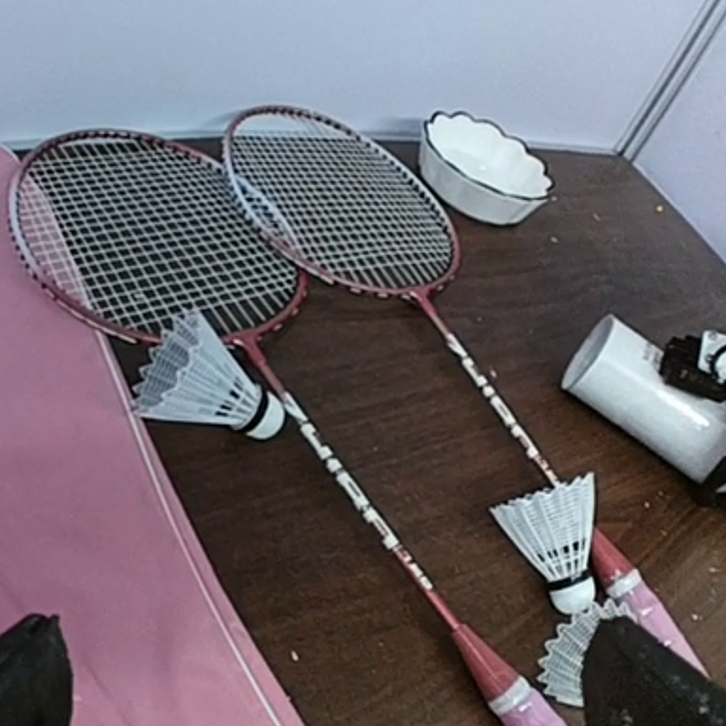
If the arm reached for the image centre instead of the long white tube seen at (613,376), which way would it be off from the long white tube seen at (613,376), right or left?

left

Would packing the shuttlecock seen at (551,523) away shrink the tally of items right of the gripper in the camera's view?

yes

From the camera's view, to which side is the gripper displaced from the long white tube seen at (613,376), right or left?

left

